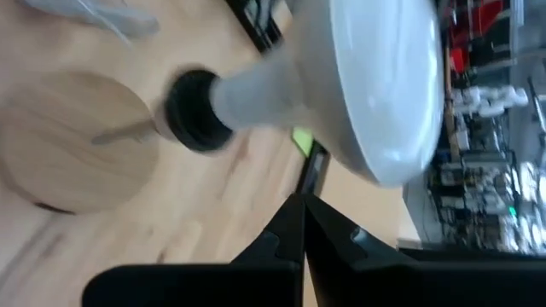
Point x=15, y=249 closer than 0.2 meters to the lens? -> No
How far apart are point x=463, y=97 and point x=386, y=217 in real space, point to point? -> ~2.23 meters
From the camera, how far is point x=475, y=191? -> ~4.73 meters
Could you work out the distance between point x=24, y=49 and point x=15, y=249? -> ~0.18 meters
